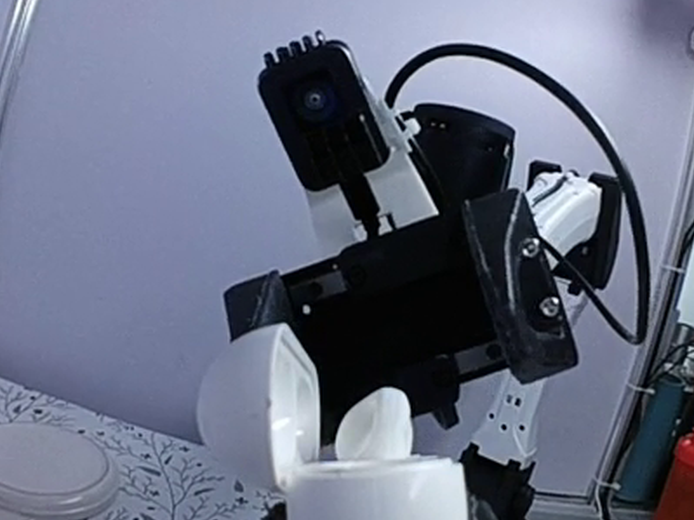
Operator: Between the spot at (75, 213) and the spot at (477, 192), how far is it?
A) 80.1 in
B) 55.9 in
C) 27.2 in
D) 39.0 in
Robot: C
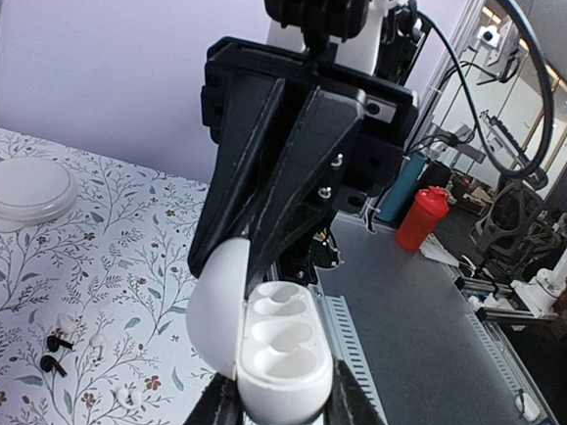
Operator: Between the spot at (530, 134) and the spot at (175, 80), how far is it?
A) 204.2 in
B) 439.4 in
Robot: A
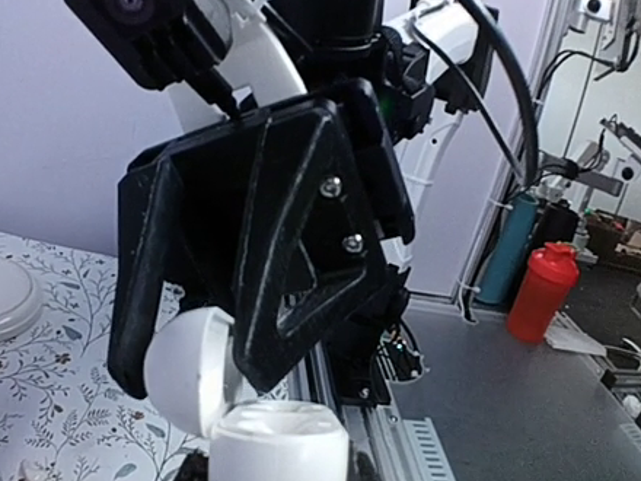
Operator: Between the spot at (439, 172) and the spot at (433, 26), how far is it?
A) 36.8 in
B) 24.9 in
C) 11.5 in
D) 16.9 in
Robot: D
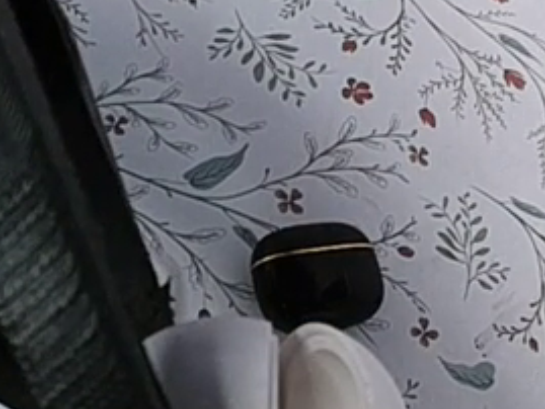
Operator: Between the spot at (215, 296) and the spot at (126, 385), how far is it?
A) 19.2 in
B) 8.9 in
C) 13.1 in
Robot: B
